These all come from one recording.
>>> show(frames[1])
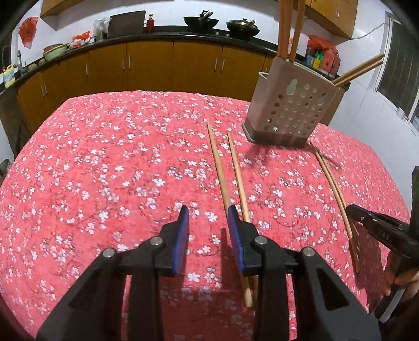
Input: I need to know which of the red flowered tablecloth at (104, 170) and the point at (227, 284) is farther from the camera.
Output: red flowered tablecloth at (104, 170)
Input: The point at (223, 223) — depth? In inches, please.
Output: 6.1
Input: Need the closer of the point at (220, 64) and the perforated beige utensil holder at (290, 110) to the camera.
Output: perforated beige utensil holder at (290, 110)
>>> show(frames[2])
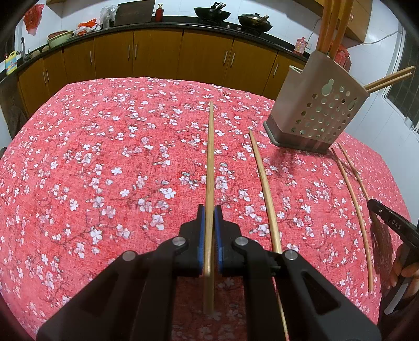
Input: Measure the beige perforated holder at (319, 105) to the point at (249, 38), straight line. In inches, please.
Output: 46.8
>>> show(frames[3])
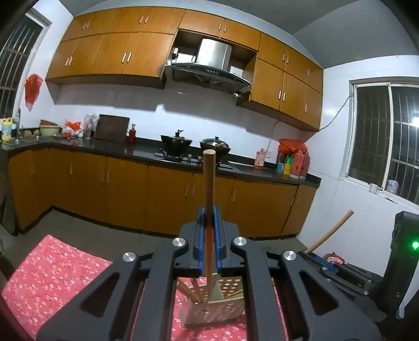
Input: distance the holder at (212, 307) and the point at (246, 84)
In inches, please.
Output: 64.9
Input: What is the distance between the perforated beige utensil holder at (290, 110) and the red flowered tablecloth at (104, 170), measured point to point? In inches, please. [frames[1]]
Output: 10.7
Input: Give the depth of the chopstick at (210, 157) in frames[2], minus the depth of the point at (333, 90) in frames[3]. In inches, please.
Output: -51.1
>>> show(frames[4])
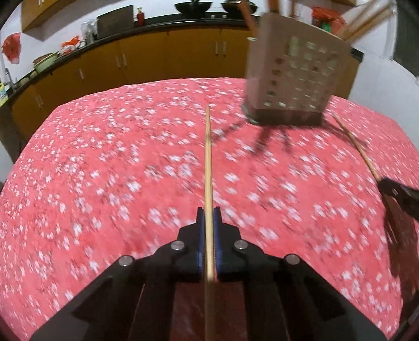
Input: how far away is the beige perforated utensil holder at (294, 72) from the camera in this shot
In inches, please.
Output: 5.9
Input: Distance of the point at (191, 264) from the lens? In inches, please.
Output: 2.5
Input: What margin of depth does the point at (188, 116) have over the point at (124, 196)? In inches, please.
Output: 3.1
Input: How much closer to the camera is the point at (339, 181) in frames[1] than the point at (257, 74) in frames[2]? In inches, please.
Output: 35.2
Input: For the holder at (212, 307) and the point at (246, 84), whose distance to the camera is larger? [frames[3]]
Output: point at (246, 84)
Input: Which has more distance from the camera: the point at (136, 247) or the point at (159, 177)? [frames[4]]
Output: point at (159, 177)
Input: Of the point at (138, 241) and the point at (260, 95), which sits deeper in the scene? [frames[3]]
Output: point at (260, 95)
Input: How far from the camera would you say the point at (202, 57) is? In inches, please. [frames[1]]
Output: 40.9
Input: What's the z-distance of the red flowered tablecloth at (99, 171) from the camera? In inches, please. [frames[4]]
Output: 6.2
